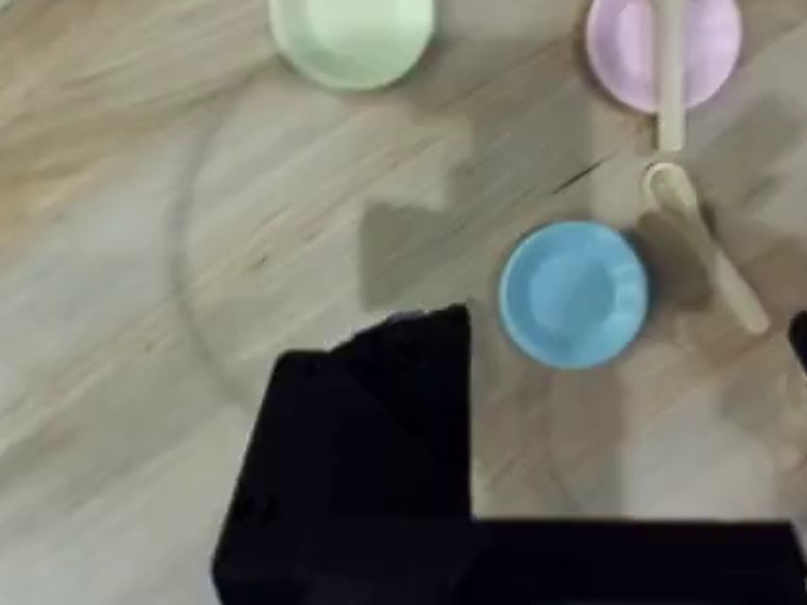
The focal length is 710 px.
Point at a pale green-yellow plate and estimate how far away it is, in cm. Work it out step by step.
Position in the image: (352, 0)
Endpoints: (270, 7), (433, 7)
Span in pixels = 433 − 270 = 163 px
Real span ≈ 7.9 cm
Distance = focal length × real span / span in pixels = 710 × 7.9 / 163 = 34.4 cm
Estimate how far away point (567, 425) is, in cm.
39.3
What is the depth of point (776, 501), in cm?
40.7
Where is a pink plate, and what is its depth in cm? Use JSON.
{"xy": [619, 18], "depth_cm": 35.8}
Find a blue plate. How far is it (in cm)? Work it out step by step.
Position in the image: (577, 274)
Endpoints: (499, 294), (646, 294)
Span in pixels = 646 − 499 = 147 px
Real span ≈ 7.9 cm
Distance = focal length × real span / span in pixels = 710 × 7.9 / 147 = 38.2 cm
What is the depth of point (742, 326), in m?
0.39
